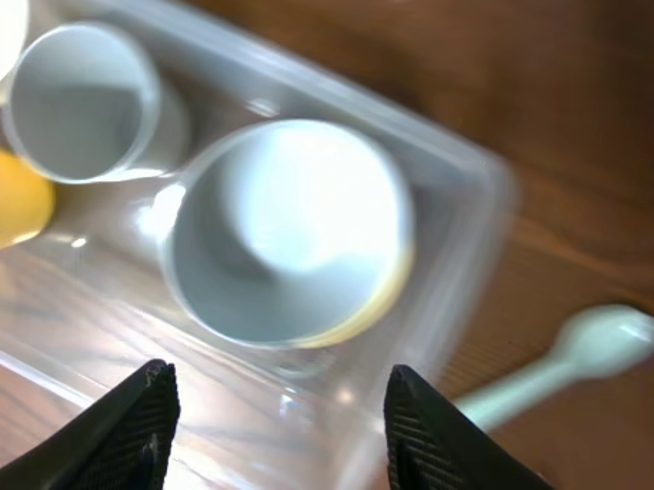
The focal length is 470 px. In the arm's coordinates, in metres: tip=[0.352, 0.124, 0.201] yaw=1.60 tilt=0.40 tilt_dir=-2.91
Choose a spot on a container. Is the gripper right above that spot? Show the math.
Container: pixel (59, 305)
Going straight down, the gripper lands at: (302, 279)
Offset right in the image: about -0.171 m
Offset up in the image: about -0.027 m
Image right, in the arm's axes = (cos(yaw), sin(yaw)) = (cos(1.60), sin(1.60)) = (-0.029, 1.000)
Image up, in the arm's axes = (-sin(yaw), cos(yaw)) = (-1.000, -0.029)
Move = offset right * image right + offset up * image up = -0.171 * (-0.029, 1.000) + (-0.027) * (-1.000, -0.029) = (0.032, -0.170) m
Target = tip + move = (0.352, 0.124) + (0.032, -0.170) = (0.384, -0.046) m
Length of the move = sqrt(0.032^2 + (-0.170)^2) = 0.173 m
Lined up (within 0.02 m)? 0.173 >= 0.02, so no
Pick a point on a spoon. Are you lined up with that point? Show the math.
Spoon: pixel (611, 335)
Going straight down, the gripper lands at: (302, 279)
Offset right in the image: about 0.189 m
Offset up in the image: about -0.035 m
Image right, in the arm's axes = (cos(yaw), sin(yaw)) = (cos(1.60), sin(1.60)) = (-0.029, 1.000)
Image up, in the arm's axes = (-sin(yaw), cos(yaw)) = (-1.000, -0.029)
Move = offset right * image right + offset up * image up = 0.189 * (-0.029, 1.000) + (-0.035) * (-1.000, -0.029) = (0.030, 0.190) m
Target = tip + move = (0.352, 0.124) + (0.030, 0.190) = (0.382, 0.314) m
Length of the move = sqrt(0.030^2 + 0.190^2) = 0.192 m
Lined up (within 0.02 m)? 0.192 >= 0.02, so no
